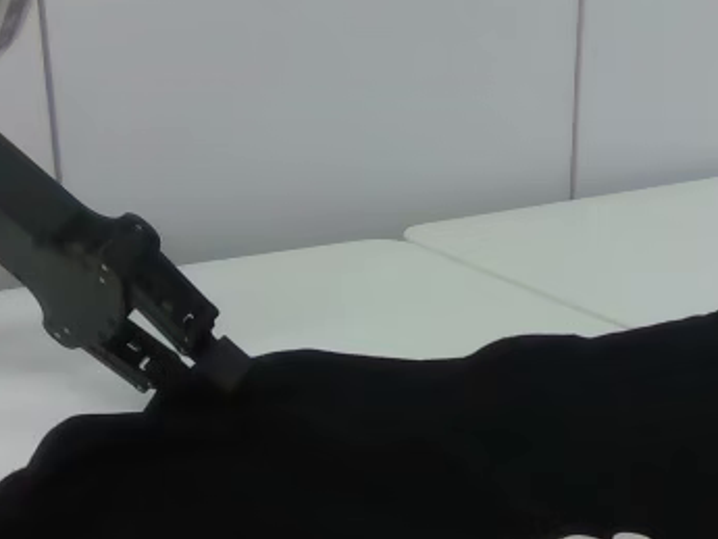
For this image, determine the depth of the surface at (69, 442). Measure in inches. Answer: around 20.0 inches
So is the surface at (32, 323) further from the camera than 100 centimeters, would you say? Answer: no
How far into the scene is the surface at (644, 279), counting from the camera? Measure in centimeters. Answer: around 76.9 centimeters
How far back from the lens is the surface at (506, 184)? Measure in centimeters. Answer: around 98.7 centimeters
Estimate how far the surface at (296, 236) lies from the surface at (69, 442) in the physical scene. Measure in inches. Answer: around 16.8 inches
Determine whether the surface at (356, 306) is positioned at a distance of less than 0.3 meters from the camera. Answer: no
